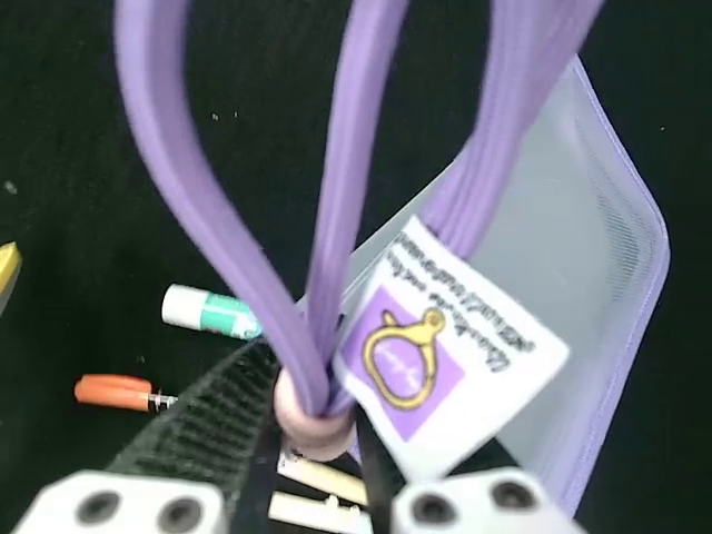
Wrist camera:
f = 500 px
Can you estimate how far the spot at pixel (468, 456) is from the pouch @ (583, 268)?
Close to 22.9 centimetres.

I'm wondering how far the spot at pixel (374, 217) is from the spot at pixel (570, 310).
approx 12.1 centimetres

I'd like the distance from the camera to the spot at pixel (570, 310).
Roughly 28.3 centimetres from the viewpoint.

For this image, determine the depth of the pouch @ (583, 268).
About 28.3 centimetres from the camera.

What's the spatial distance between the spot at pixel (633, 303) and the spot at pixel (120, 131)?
30.5 centimetres or so.

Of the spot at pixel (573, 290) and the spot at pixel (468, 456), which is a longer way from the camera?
The spot at pixel (573, 290) sits farther back.

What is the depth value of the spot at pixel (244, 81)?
Its depth is about 28.9 centimetres.

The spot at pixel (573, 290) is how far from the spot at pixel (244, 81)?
The distance is about 22.0 centimetres.

